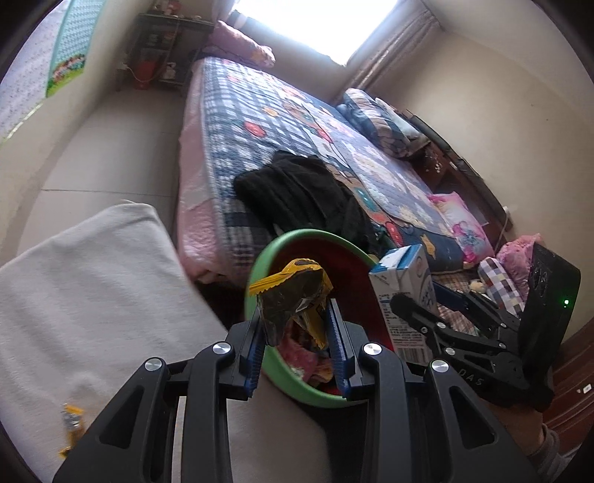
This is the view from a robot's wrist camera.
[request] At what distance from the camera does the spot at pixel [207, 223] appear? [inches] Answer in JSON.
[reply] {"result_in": 13.3}
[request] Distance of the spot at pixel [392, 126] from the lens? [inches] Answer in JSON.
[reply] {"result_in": 62.3}
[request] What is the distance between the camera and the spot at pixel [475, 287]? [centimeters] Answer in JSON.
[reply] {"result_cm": 118.7}
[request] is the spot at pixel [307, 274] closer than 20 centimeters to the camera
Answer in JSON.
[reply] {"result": true}
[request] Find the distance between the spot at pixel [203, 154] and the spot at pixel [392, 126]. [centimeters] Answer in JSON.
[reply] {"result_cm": 172.5}
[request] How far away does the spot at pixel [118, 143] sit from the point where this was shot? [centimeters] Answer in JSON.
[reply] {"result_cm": 87.0}
